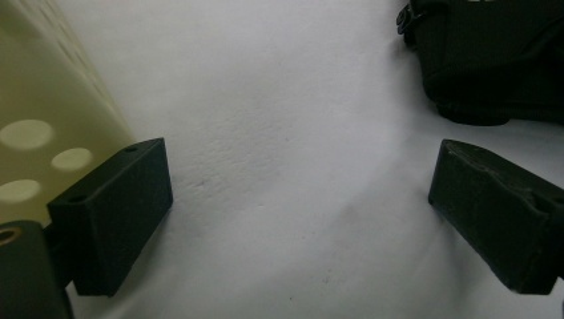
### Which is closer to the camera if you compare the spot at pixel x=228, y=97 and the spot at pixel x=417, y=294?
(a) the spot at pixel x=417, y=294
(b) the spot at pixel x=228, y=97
(a) the spot at pixel x=417, y=294

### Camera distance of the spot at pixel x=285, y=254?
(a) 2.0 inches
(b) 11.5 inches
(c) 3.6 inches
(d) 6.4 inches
(c) 3.6 inches

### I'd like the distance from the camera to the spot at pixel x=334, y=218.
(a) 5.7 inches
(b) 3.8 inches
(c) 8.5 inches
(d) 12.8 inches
(b) 3.8 inches

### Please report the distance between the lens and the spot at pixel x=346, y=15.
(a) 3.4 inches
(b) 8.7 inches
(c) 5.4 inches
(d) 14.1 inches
(c) 5.4 inches

